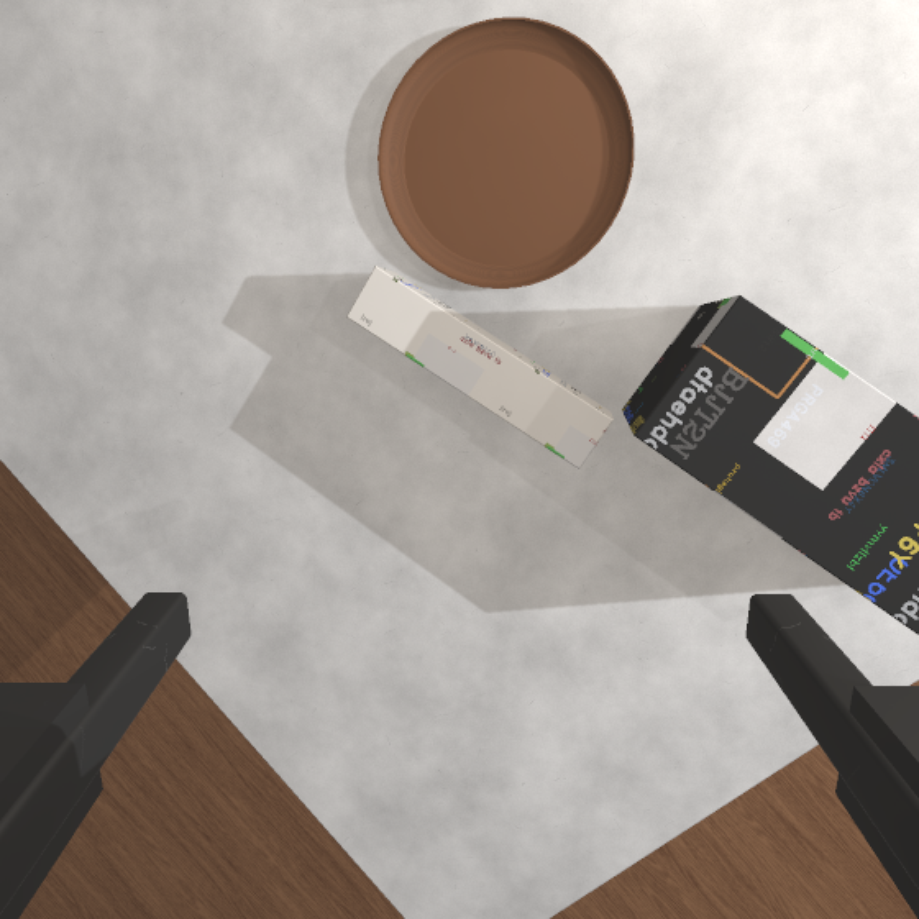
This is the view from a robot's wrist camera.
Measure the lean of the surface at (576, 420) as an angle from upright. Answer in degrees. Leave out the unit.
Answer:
90
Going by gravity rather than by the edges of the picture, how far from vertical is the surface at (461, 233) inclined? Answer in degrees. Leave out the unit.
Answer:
90
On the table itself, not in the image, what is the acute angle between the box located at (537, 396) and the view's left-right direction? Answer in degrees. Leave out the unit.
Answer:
32
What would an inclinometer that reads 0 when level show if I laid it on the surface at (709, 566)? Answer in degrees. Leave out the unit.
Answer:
0
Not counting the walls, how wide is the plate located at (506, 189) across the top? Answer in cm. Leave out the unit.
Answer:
15.4
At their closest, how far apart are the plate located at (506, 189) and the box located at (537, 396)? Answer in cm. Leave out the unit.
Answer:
1.5
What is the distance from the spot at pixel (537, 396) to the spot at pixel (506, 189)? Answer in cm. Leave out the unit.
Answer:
13.5
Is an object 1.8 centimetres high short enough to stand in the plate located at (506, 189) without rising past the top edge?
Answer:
Nope
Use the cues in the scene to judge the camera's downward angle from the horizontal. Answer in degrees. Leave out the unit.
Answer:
77
